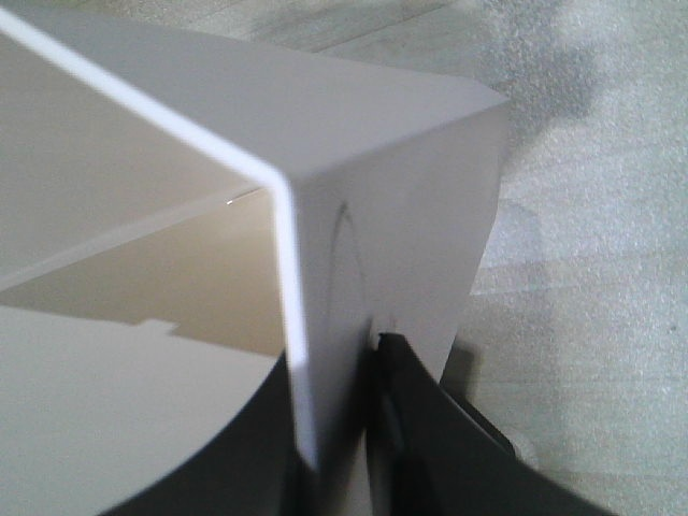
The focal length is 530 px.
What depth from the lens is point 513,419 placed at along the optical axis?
101.5 centimetres

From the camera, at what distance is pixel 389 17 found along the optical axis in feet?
2.44

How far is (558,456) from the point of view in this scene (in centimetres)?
98.5

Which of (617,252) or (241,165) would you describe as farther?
(617,252)

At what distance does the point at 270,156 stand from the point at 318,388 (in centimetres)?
4.0

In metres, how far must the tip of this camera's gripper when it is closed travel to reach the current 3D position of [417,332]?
0.07

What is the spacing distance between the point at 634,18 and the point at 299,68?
1.994 ft

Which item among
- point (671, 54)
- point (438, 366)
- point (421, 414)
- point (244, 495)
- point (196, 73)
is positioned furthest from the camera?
point (671, 54)

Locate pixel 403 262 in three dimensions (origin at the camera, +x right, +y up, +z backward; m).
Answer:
(0.015, -0.006, -0.140)

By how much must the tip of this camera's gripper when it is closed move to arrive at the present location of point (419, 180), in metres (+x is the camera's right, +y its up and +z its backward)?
(0.019, 0.045, -0.016)

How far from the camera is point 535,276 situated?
673mm

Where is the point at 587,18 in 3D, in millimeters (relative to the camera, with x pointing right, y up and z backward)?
(279, 256, -622)

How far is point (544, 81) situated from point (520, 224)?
18.6 cm

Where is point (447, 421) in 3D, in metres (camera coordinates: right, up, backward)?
(0.016, -0.028, -0.082)

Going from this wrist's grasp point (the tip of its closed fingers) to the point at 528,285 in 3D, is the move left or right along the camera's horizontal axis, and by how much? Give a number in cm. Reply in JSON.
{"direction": "right", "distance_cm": 22.9}

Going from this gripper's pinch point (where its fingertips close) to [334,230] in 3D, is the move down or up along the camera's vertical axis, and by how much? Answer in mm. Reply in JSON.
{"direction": "up", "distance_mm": 32}

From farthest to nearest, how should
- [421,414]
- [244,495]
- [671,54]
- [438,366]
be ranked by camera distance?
[671,54] → [438,366] → [421,414] → [244,495]

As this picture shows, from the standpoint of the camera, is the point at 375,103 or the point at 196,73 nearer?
the point at 196,73

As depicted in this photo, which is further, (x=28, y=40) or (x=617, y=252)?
(x=617, y=252)

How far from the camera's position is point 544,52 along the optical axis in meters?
0.66

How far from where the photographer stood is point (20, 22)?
92mm

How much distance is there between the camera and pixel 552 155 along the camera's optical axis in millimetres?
677

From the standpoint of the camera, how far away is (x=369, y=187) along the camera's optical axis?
103mm

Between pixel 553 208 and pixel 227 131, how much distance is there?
25.18 inches

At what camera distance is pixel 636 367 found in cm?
69.6

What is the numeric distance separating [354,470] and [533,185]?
0.66 metres
